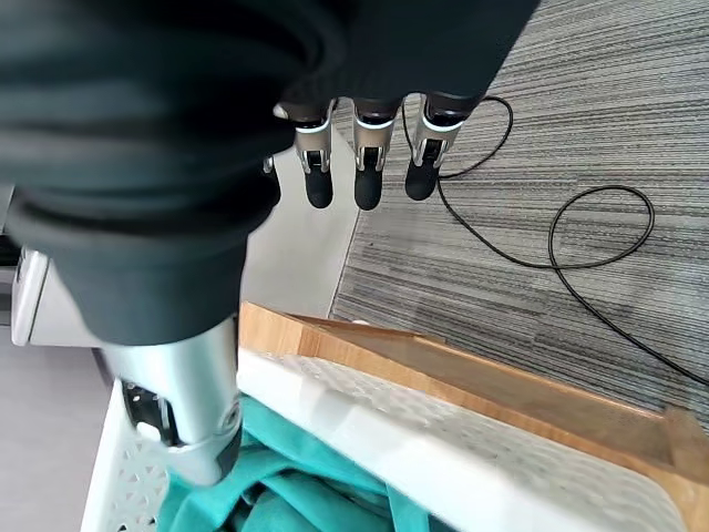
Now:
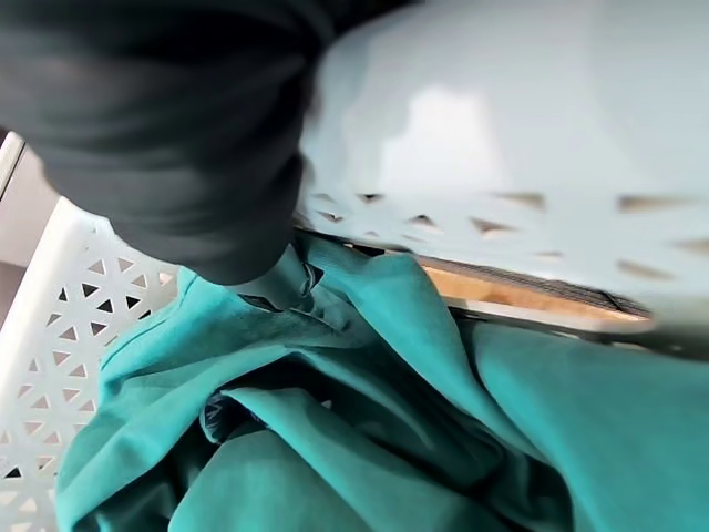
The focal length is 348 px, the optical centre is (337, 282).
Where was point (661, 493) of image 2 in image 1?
out of view
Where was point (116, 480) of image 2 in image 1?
out of view
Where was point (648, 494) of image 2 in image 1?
out of view
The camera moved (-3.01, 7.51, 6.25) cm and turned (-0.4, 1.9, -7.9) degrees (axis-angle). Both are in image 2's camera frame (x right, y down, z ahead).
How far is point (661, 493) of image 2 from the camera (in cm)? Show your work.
Match in image 1: out of view, so can't triangulate
Estimated depth ≈ 5.9 cm
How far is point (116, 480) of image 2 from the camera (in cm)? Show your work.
Match in image 1: out of view, so can't triangulate
Estimated depth ≈ 10.2 cm
